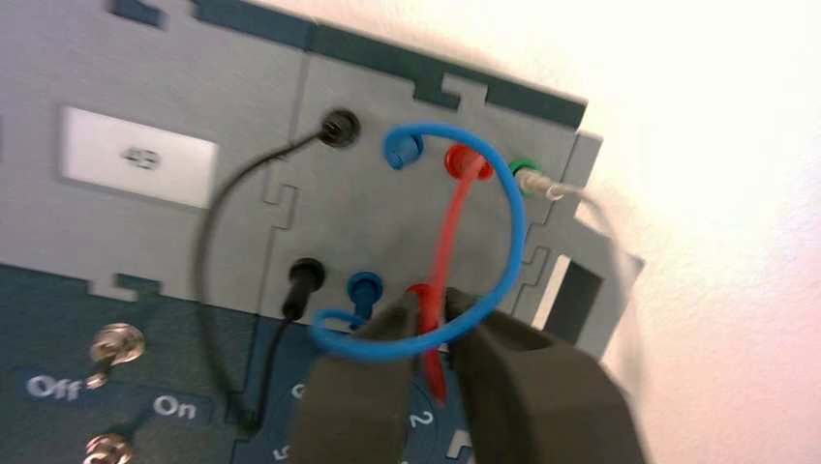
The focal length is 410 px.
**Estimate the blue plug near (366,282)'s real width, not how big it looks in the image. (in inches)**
0.5 inches

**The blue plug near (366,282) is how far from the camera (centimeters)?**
Somewhere near 16.0 centimeters.

